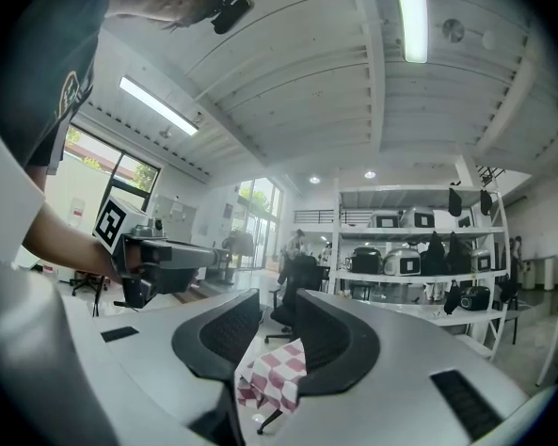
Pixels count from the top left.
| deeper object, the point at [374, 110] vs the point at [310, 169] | The point at [310, 169]. |
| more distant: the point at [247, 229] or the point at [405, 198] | The point at [247, 229]. |
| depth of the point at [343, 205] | 1.74 m. |
